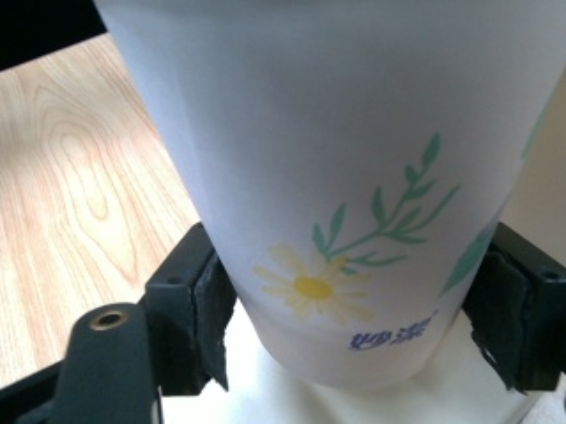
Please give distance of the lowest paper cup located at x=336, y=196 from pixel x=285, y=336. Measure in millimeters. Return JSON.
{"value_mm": 40}
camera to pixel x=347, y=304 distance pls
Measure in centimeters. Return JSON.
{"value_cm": 6.2}
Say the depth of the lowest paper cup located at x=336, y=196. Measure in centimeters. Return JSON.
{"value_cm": 4.7}
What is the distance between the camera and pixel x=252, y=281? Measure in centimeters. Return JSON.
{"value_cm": 6.7}
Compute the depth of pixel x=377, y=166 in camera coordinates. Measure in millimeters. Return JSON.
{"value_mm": 43}
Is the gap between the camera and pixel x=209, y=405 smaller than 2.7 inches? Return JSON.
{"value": false}
